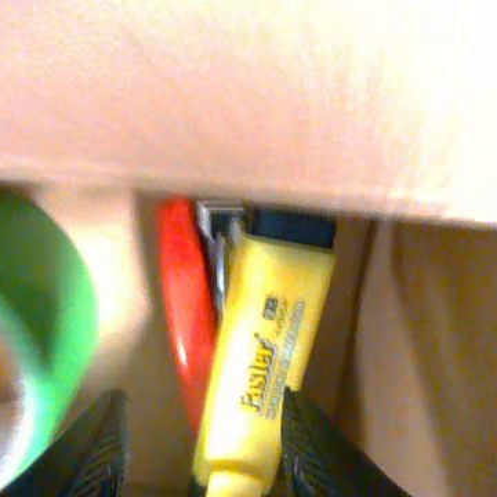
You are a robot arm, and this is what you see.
The yellow highlighter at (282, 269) - up or down from the gripper axis in the wrist image?
Answer: up
Could you tell me how far to the left or right the yellow highlighter is from the fingers (cm)? Roughly is fine.
Answer: right by 2 cm
